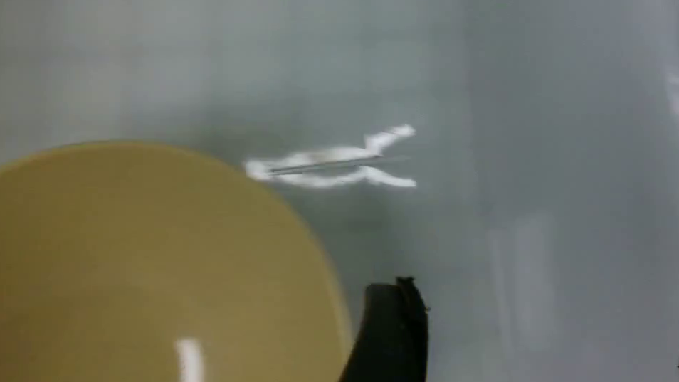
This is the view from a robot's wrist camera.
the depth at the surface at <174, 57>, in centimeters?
37.3 cm
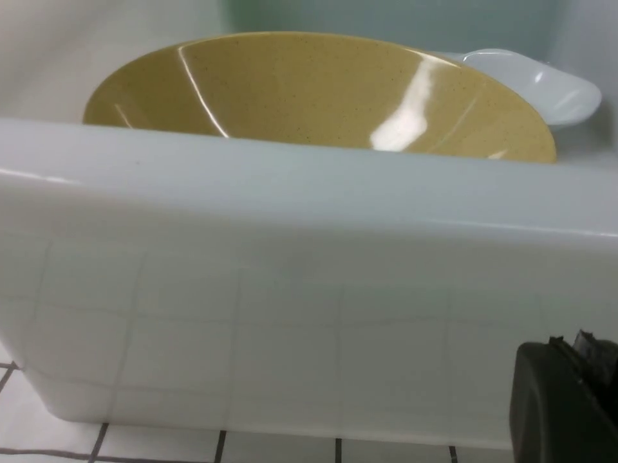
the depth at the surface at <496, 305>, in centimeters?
15.8 cm
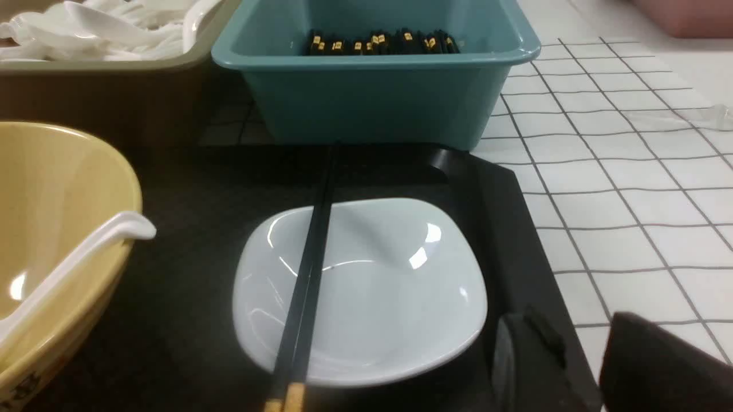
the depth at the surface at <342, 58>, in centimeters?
34.6 cm
